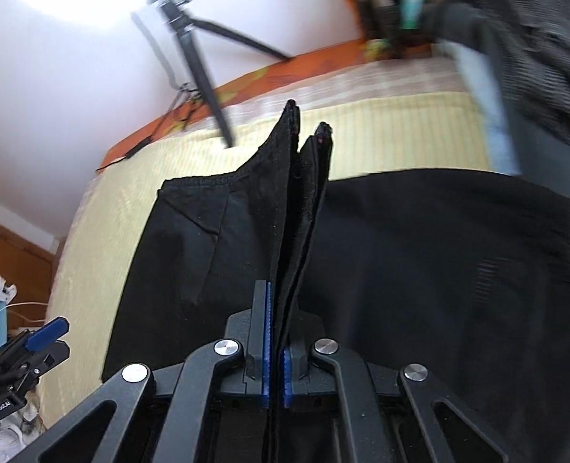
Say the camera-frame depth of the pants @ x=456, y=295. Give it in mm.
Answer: 160 millimeters
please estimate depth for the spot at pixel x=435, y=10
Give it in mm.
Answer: 203 millimeters
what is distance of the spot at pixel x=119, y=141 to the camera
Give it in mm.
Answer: 588 millimeters
